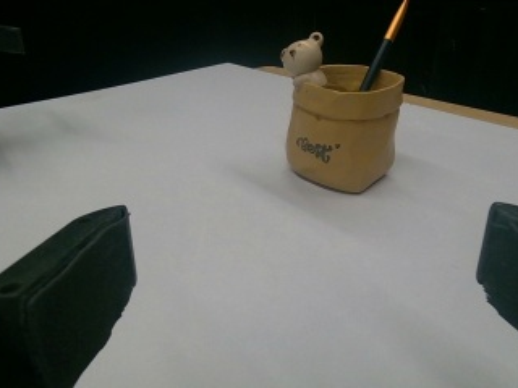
the tan bag-shaped pot physical width: 7.5cm
